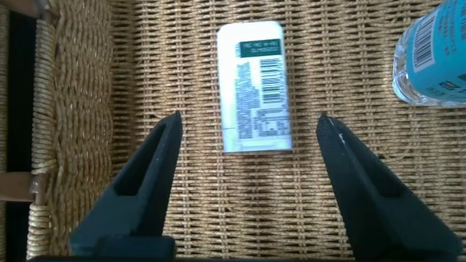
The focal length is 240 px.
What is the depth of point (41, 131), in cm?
13.3
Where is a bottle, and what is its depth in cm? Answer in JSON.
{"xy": [429, 61], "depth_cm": 13.3}
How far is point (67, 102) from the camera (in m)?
0.149
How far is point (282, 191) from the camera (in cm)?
18.0
